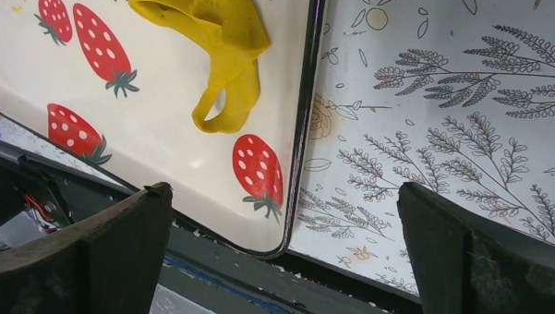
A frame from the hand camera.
Q1. So how far away from us is the point at (312, 311) in this picture? Give it in cm.
A1. 31.7

Q2. So how far away from us is the point at (63, 28) in this picture? Give it in cm.
A2. 27.4

Q3. So how far away from us is the point at (306, 28) in this picture? Give it in cm.
A3. 17.4

Q4. So how far away from us is the point at (42, 48) in this picture? Give it in cm.
A4. 30.5

